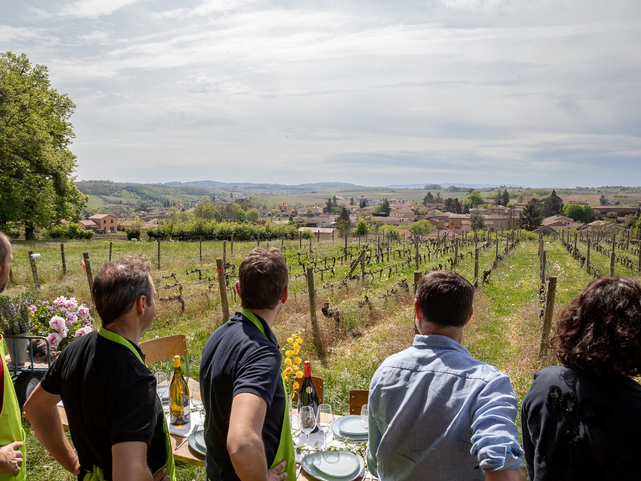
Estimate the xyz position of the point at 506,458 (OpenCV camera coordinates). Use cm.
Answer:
(59, 69, 129)

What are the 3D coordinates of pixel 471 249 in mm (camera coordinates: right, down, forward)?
(9456, 581, 25414)

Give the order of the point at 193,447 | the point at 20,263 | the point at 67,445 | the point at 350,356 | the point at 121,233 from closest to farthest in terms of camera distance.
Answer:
the point at 67,445 < the point at 193,447 < the point at 350,356 < the point at 20,263 < the point at 121,233

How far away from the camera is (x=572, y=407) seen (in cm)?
152

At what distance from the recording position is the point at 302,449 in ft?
7.71

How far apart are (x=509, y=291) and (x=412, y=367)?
1242cm

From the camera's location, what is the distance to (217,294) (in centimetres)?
1085

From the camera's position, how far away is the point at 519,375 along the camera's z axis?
5911 mm

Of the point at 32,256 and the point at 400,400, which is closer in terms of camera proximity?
the point at 400,400

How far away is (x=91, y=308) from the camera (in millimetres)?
9039

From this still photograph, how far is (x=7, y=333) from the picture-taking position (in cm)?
431

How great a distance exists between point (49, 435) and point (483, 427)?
194 cm

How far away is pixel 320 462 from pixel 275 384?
3.24ft

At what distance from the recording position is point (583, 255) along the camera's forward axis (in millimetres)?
22956

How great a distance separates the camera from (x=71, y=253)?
21520mm

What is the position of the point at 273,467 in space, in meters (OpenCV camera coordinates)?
(-0.19, 0.90, 1.61)

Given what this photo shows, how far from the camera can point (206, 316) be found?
897 cm

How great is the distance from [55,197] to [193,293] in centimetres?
1894

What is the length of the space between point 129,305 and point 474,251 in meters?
22.5

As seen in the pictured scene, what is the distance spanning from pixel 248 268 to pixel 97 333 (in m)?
0.68

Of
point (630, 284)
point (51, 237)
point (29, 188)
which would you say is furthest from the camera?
point (51, 237)

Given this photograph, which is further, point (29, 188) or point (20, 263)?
point (29, 188)

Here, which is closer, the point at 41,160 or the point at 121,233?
the point at 41,160
